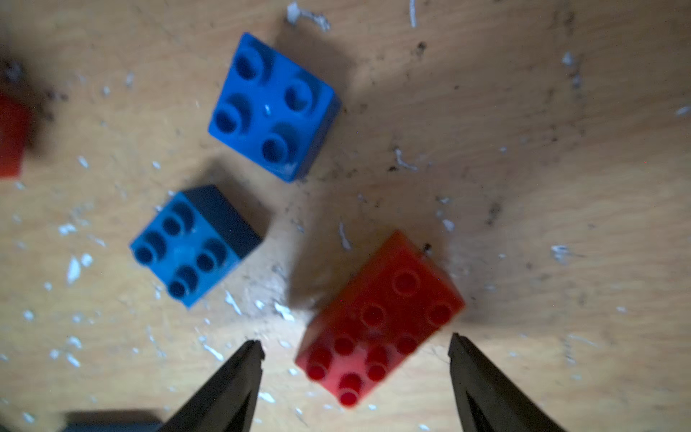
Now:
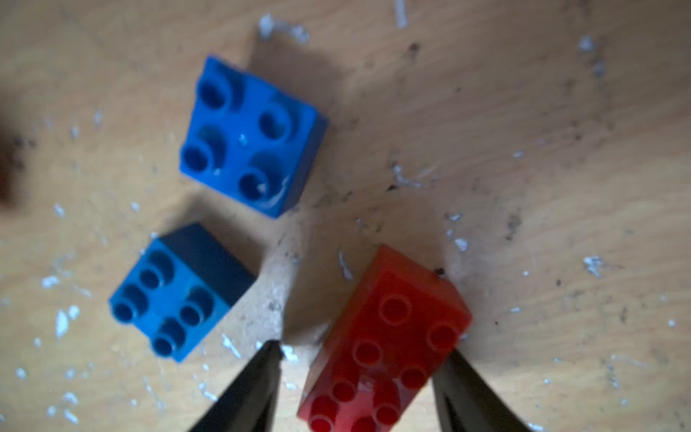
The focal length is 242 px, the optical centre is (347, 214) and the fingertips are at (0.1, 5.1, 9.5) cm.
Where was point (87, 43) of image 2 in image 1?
[127, 9]
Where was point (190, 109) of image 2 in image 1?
[223, 78]
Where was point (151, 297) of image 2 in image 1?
[170, 243]
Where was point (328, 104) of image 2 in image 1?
[342, 88]
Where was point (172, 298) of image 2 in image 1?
[190, 246]
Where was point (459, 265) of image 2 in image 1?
[445, 244]
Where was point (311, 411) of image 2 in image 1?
[310, 359]
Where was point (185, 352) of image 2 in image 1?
[194, 299]
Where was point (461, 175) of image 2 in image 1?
[453, 163]
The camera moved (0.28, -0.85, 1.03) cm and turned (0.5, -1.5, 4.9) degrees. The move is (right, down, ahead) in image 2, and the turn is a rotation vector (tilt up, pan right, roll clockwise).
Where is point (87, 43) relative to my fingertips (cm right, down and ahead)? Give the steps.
In image 1: (127, 9)
Lens distortion: small
With the camera's turn undone = (127, 9) rotated by (-0.5, 1.5, -4.9) degrees = (124, 36)
Shift in x = 124 - 87 = 37 px
Pixels from centre = 124 - 347 = -223 px
Depth = (focal length × move right - pixels from centre × move ahead) / shift = (242 × 0.28 - (-223) × 1.03) / 37 = (67.76 - (-229.69)) / 37 = 297.45 / 37 = 8.0 cm
Right of the camera ≈ -8.6 cm
Down from the camera ≈ -5.3 cm
Offset = (right, down, depth) - fingertips = (-8.6, -5.3, 8.0) - (0.1, 5.1, 9.5) = (-8.7, -10.4, -1.5) cm
If I closed now, would that point be between the fingertips? no
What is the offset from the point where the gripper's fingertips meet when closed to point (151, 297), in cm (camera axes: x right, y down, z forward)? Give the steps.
In image 1: (170, 243)
Lens distortion: small, but non-square pixels can throw off triangulation
Depth by eye ≈ 7.8 cm
Right of the camera ≈ -6.4 cm
Down from the camera ≈ 2.5 cm
Offset = (right, down, depth) - fingertips = (-6.4, 2.5, 7.8) - (0.1, 5.1, 9.5) = (-6.5, -2.6, -1.7) cm
If I closed now, would that point be between the fingertips? no
